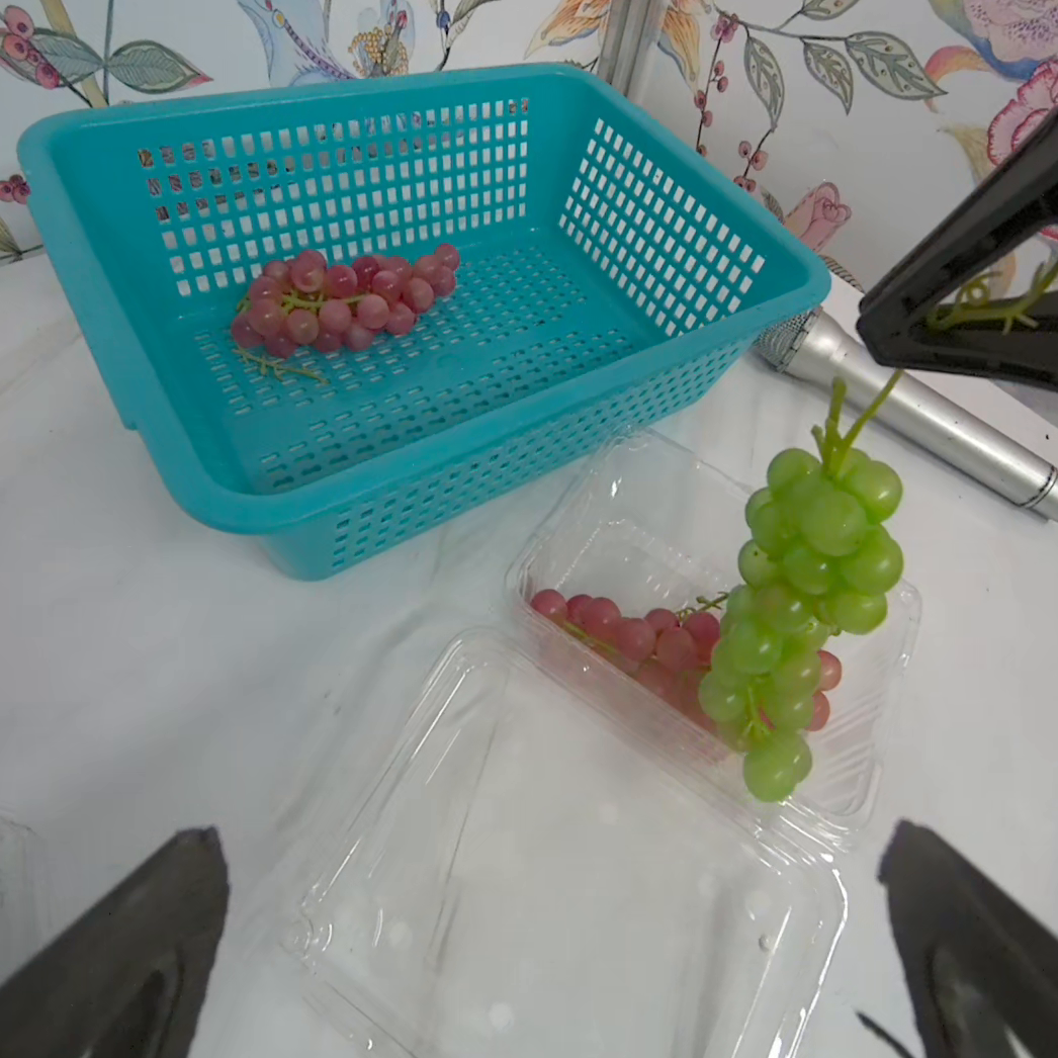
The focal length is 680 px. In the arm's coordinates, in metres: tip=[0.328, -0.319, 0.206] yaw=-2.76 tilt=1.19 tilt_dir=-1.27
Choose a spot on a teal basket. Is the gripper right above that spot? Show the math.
Teal basket: at (630, 269)
Where the gripper would land: (449, 1012)
Error right in the picture: about 0.083 m
Error up in the picture: about 0.394 m
Picture right, in the arm's axes = (cos(yaw), sin(yaw)) = (cos(-2.76), sin(-2.76)) = (-0.928, -0.372)
Picture up, in the arm's axes = (-sin(yaw), cos(yaw)) = (0.372, -0.928)
Move = error right * picture right + error up * picture up = 0.083 * (-0.928, -0.372) + 0.394 * (0.372, -0.928) = (0.070, -0.397) m
Target = tip + move = (0.328, -0.319) + (0.070, -0.397) = (0.398, -0.716) m
Length of the move = sqrt(0.070^2 + (-0.397)^2) = 0.403 m
Lined up (within 0.02 m)? 0.403 >= 0.02, so no
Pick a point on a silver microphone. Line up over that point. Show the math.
Silver microphone: at (805, 345)
Where the gripper would land: (449, 1012)
Error right in the picture: about 0.201 m
Error up in the picture: about 0.343 m
Picture right, in the arm's axes = (cos(yaw), sin(yaw)) = (cos(-2.76), sin(-2.76)) = (-0.928, -0.372)
Picture up, in the arm's axes = (-sin(yaw), cos(yaw)) = (0.372, -0.928)
Move = error right * picture right + error up * picture up = 0.201 * (-0.928, -0.372) + 0.343 * (0.372, -0.928) = (-0.059, -0.393) m
Target = tip + move = (0.328, -0.319) + (-0.059, -0.393) = (0.269, -0.712) m
Length of the move = sqrt((-0.059)^2 + (-0.393)^2) = 0.397 m
Lined up before the move (within 0.02 m)? 0.397 >= 0.02, so no
